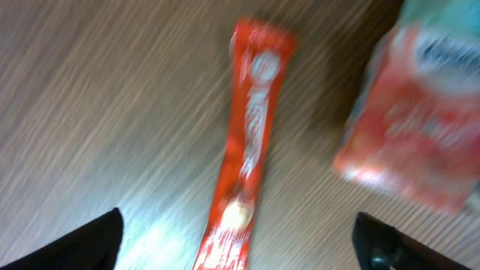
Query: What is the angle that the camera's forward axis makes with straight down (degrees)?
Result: 10
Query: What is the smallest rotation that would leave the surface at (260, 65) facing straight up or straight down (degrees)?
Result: 4
